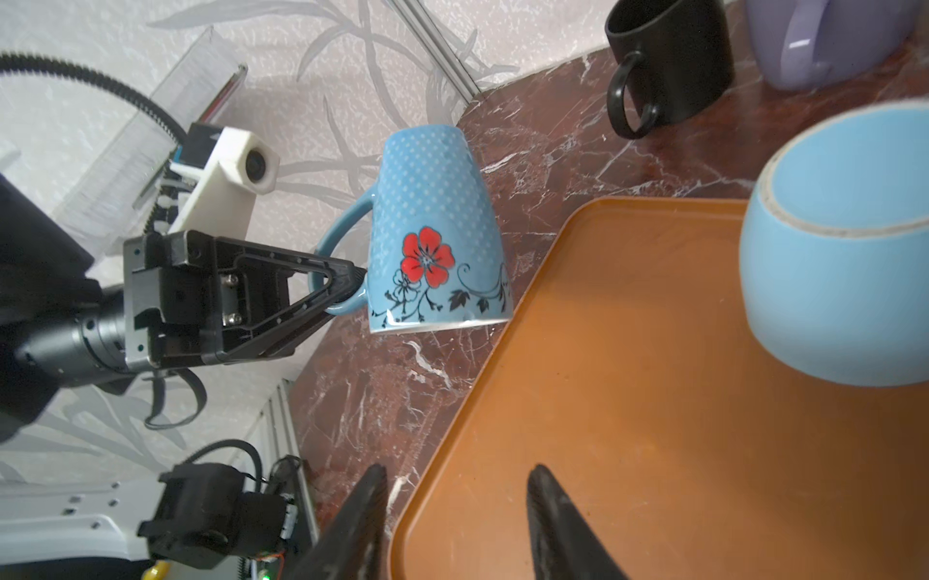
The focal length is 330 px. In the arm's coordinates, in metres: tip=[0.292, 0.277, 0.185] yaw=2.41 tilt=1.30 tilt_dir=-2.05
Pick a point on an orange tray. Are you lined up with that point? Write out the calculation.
Orange tray: at (653, 401)
Spot straight below the gripper: (642, 541)
Gap right in the picture ≈ 0.034 m
Gap up in the picture ≈ 0.068 m
Picture right, in the arm's axes = (cos(yaw), sin(yaw)) = (cos(2.41), sin(2.41)) = (-0.744, 0.668)
Picture up, in the arm's axes = (-sin(yaw), cos(yaw)) = (-0.668, -0.744)
Move = gap right · picture right + gap up · picture up = 0.034 · (-0.744, 0.668) + 0.068 · (-0.668, -0.744) = (-0.071, -0.028) m
Goal = tip + move = (0.292, 0.277) + (-0.071, -0.028) = (0.221, 0.249) m
Length of the move = √((-0.071)² + (-0.028)²) = 0.076 m
Lined up (within 0.02 m)? 0.076 ≥ 0.02, so no
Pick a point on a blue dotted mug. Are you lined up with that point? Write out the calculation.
Blue dotted mug: at (434, 226)
Spot straight below the gripper: (642, 541)
Gap right in the picture ≈ -0.002 m
Gap up in the picture ≈ 0.104 m
Picture right, in the arm's axes = (cos(yaw), sin(yaw)) = (cos(2.41), sin(2.41)) = (-0.744, 0.668)
Picture up, in the arm's axes = (-sin(yaw), cos(yaw)) = (-0.668, -0.744)
Move = gap right · picture right + gap up · picture up = -0.002 · (-0.744, 0.668) + 0.104 · (-0.668, -0.744) = (-0.068, -0.079) m
Goal = tip + move = (0.292, 0.277) + (-0.068, -0.079) = (0.224, 0.198) m
Length of the move = √((-0.068)² + (-0.079)²) = 0.104 m
Lined up (within 0.02 m)? 0.104 ≥ 0.02, so no
